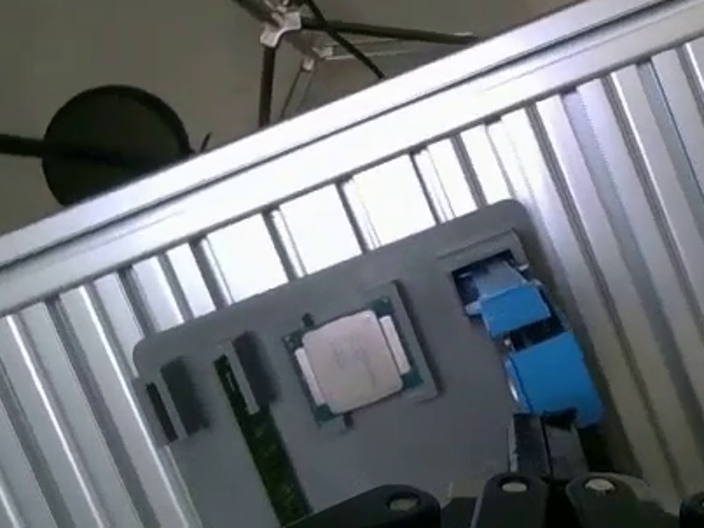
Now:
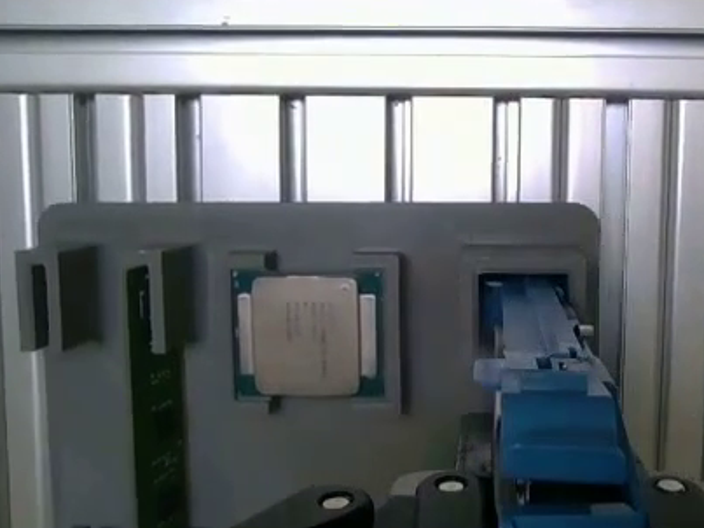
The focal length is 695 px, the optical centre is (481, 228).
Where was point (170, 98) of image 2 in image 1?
[185, 246]
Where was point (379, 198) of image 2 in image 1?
[358, 252]
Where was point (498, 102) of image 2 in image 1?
[413, 155]
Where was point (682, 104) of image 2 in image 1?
[538, 104]
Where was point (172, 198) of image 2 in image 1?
[212, 308]
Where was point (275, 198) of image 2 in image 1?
[284, 280]
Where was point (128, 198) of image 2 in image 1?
[181, 321]
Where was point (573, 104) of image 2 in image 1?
[464, 135]
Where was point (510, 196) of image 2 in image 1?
[449, 215]
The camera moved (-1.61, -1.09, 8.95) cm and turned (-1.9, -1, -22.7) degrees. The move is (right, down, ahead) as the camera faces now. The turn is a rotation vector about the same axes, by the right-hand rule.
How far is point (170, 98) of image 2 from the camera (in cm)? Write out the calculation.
Match in image 1: (185, 246)
Lens distortion: small
Without the rotation = (185, 246) rotated by (1.9, 1, 22.7) degrees = (219, 111)
Parallax in x = 219 - 170 = 49 px
Pixels from centre = 219 - 481 = -262 px
Depth = (focal length × move right - pixels from centre × move ahead) / parallax = (695 × (-1.61) - (-262) × 8.95) / 49 = (-1118.95 - (-2344.9)) / 49 = 1225.95 / 49 = 25.0 cm
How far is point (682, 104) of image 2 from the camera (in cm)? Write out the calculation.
Match in image 1: (538, 104)
Lens distortion: small
Without the rotation = (538, 104) rotated by (1.9, 1, 22.7) degrees = (599, 115)
Parallax in x = 599 - 682 = -83 px
Pixels from centre = 599 - 481 = 118 px
Depth = (focal length × move right - pixels from centre × move ahead) / parallax = (695 × (-1.61) - 118 × 8.95) / (-83) = (-1118.95 - 1056.1) / (-83) = -2175.05 / (-83) = 26.2 cm
